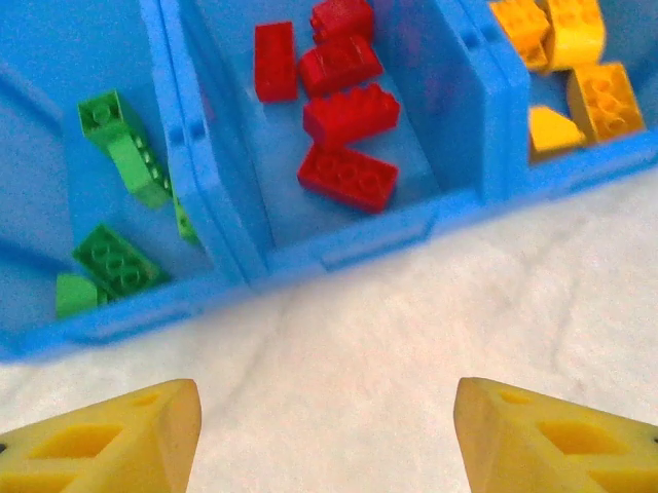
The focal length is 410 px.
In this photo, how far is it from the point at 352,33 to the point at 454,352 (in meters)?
0.252

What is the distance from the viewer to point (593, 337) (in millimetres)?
250

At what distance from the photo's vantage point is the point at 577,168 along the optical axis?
0.231m

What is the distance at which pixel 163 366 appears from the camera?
0.276 m

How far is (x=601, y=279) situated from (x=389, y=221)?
152 millimetres

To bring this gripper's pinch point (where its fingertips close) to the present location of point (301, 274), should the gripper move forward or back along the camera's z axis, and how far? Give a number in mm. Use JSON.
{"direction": "forward", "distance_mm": 144}

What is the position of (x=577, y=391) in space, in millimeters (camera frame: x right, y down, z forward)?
(153, 87, 241)

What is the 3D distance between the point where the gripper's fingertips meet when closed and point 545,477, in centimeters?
4.7

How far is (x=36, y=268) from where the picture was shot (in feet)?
0.863

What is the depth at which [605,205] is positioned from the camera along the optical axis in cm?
27.5

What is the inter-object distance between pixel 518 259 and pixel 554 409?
0.218 meters

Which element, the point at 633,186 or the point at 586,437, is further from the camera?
the point at 633,186

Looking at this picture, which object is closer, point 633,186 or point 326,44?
point 633,186

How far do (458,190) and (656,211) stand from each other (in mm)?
141

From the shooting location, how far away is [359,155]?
28.0 centimetres

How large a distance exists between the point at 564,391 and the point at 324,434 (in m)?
0.149

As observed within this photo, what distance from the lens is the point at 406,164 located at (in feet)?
0.978

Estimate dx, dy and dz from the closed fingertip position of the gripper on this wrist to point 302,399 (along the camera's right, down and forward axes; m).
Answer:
(-0.014, 0.062, 0.166)

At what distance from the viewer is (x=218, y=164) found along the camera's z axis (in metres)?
0.195

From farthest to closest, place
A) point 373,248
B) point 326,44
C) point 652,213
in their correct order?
1. point 326,44
2. point 652,213
3. point 373,248

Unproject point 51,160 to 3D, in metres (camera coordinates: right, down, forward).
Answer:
(-0.212, -0.068, 0.312)

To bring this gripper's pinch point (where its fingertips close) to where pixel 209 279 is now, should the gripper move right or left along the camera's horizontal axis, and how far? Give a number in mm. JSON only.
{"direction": "left", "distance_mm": 65}

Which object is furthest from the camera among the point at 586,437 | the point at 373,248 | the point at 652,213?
the point at 652,213

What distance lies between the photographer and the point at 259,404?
10.26 inches

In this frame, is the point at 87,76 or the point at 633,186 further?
the point at 87,76

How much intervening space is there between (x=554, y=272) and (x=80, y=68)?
14.95 inches

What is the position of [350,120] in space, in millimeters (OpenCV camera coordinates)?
(18, -86, 273)
